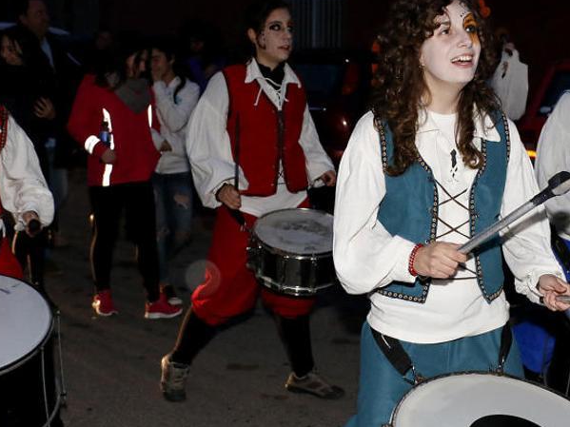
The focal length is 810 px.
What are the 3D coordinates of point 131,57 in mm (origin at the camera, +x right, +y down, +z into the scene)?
(-1073, -1096, 5731)

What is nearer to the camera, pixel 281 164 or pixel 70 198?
pixel 281 164

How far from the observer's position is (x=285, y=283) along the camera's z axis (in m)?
3.74

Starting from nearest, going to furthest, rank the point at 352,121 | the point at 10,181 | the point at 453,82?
the point at 453,82 → the point at 10,181 → the point at 352,121

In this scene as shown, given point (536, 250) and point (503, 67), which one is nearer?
point (536, 250)

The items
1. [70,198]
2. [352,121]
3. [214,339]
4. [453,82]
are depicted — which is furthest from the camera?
[70,198]

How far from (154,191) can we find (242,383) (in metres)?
2.14

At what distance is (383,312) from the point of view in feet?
8.15

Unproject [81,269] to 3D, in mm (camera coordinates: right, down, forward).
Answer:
(-1771, 489, 7154)

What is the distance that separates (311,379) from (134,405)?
3.19 ft

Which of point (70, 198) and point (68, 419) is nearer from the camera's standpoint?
point (68, 419)

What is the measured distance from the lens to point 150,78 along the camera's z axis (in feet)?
20.7

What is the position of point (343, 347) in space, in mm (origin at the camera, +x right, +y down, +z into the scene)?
(382, 882, 5293)

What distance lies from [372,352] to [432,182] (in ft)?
1.85

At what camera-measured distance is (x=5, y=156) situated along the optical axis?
3.67 m

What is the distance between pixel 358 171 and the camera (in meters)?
2.40

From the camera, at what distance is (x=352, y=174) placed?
2409mm

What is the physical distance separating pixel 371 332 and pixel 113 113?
11.7 ft

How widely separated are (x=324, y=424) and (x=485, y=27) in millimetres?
2421

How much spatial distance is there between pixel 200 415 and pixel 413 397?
2406 mm

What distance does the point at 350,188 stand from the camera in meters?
2.40

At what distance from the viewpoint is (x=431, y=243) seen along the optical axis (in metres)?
2.22

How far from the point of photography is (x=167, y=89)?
6396 millimetres
